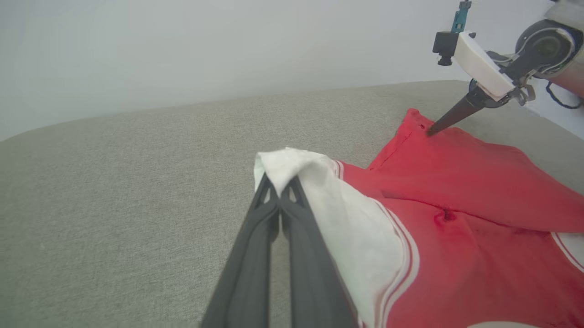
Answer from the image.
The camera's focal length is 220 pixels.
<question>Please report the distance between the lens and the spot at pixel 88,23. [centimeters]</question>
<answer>41.6 centimeters</answer>
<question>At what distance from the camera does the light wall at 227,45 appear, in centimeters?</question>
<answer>52.3 centimeters</answer>
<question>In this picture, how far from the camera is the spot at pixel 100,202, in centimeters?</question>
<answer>24.0 centimeters</answer>
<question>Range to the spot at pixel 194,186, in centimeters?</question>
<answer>26.2 centimeters</answer>
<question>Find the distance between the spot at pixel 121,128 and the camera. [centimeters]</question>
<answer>35.4 centimeters</answer>
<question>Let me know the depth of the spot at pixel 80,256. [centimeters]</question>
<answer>19.7 centimeters</answer>
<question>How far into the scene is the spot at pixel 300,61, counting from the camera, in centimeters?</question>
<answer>60.5 centimeters</answer>
